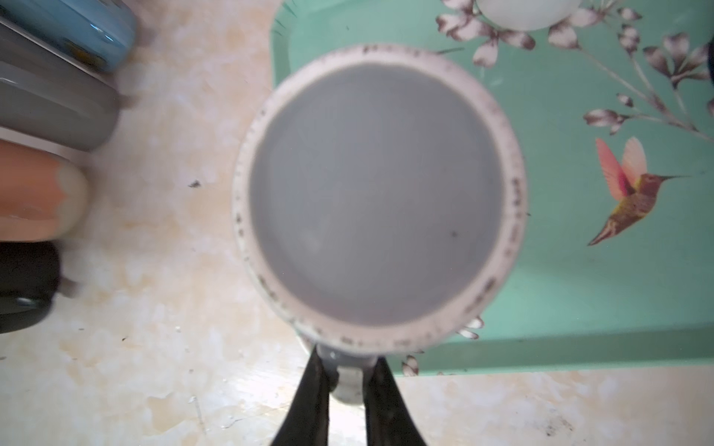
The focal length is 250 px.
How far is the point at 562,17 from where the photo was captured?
0.184m

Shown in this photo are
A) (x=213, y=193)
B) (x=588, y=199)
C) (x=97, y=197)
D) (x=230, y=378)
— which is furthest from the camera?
(x=97, y=197)

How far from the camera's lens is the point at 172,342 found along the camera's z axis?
22.9 cm

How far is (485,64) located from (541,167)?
0.277 ft

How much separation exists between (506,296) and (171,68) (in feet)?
1.236

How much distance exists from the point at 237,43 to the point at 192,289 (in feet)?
0.767

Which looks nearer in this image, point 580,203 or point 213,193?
point 580,203

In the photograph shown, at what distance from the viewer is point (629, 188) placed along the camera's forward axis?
0.163 m

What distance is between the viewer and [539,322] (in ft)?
0.541

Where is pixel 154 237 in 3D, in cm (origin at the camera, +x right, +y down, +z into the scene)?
(-19.2, 2.4, 24.9)

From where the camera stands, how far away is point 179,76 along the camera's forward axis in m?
0.270

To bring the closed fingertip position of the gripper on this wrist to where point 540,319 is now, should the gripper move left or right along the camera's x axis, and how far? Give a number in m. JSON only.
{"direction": "right", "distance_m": 0.129}

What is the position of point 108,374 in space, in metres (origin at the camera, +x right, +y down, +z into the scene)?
(-0.229, 0.147, 0.240)

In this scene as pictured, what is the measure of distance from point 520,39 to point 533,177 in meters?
0.101

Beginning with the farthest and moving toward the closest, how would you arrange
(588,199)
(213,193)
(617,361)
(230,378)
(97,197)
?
(97,197), (213,193), (230,378), (588,199), (617,361)

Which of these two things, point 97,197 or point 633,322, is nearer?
point 633,322

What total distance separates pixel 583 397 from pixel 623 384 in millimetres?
24

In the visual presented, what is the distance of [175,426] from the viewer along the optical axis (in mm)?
218

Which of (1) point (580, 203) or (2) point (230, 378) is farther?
(2) point (230, 378)

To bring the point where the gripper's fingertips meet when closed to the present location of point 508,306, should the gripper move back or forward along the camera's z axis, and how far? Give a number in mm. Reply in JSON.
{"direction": "forward", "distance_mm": 76}

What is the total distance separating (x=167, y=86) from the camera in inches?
10.71

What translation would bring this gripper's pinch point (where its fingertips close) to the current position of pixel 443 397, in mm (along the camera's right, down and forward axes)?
(69, 72, 81)

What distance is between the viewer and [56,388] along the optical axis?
251 mm

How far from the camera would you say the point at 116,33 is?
0.779 feet

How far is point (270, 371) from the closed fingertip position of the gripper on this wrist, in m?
0.146

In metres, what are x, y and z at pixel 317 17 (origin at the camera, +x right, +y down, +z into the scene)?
(-0.027, -0.172, 0.236)

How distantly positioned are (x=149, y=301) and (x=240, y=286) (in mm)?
99
